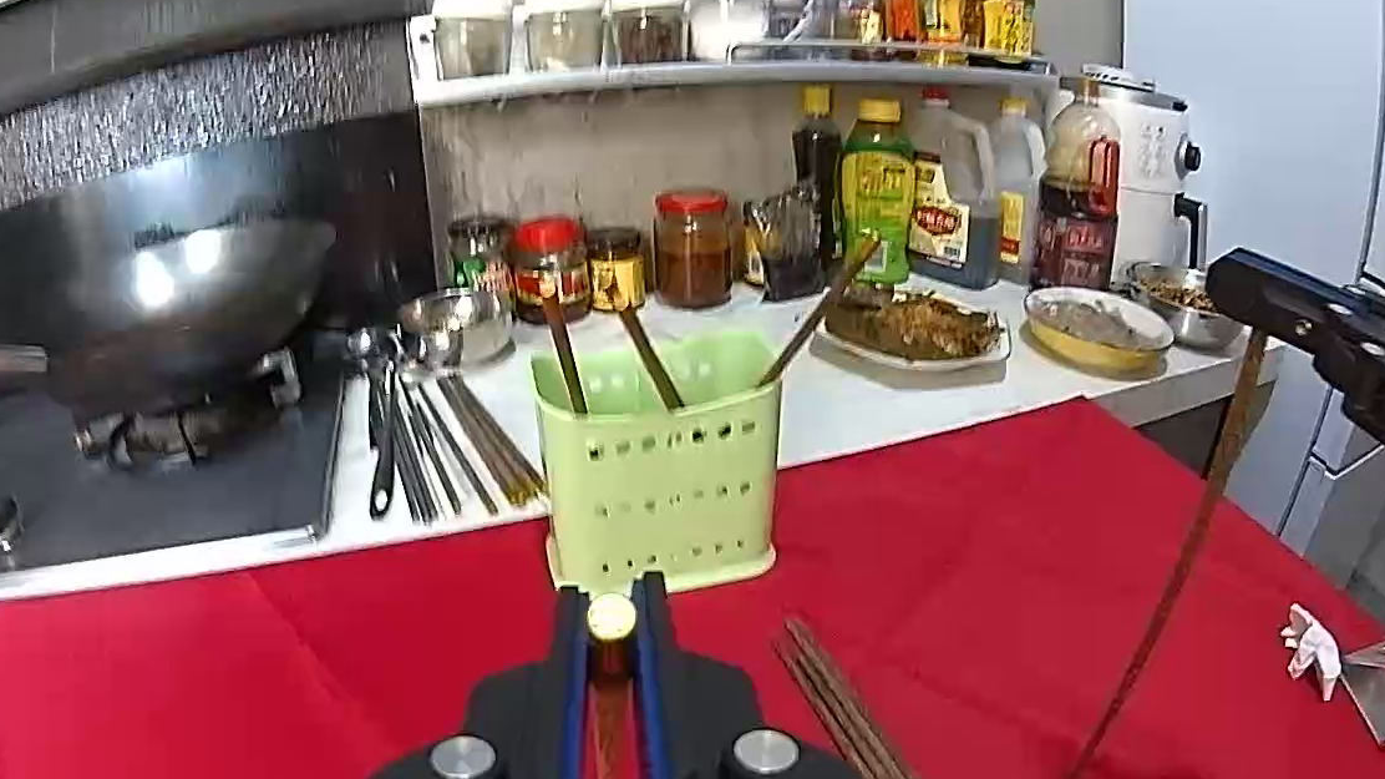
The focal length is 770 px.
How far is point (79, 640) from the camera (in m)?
0.428
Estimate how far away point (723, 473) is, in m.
0.436
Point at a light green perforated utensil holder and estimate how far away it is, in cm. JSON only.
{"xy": [648, 486], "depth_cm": 42.9}
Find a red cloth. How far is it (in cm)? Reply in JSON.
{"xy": [987, 571], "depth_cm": 45.1}
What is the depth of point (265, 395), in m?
0.699
